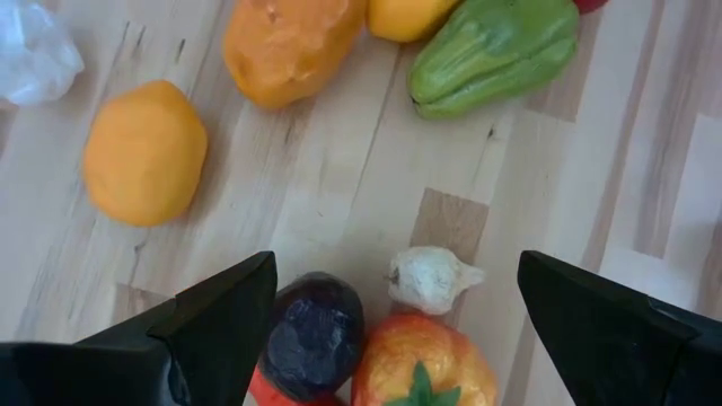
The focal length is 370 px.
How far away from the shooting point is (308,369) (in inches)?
6.93

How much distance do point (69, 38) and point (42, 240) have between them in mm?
125

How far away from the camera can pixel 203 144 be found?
0.689ft

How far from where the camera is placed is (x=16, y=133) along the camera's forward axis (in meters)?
0.228

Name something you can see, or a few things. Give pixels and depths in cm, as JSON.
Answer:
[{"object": "orange-red tomato", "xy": [423, 367], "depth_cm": 18.1}, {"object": "dark purple fruit", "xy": [313, 336], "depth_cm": 17.8}, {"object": "knobbly white garlic", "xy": [430, 280], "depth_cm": 20.3}]

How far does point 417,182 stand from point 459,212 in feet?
0.115

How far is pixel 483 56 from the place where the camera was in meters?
0.202

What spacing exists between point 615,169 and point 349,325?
21.7cm

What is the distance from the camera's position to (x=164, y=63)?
23.7 cm

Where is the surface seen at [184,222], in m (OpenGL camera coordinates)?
(-0.116, -0.010, -0.234)

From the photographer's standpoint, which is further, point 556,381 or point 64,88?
point 556,381

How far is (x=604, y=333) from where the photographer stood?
7.3 centimetres

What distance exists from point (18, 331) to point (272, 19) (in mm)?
242

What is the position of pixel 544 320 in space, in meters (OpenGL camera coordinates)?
(0.047, -0.030, -0.094)

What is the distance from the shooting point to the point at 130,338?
5.9cm

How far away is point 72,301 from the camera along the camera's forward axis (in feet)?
0.743

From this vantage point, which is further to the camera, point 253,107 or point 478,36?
point 253,107
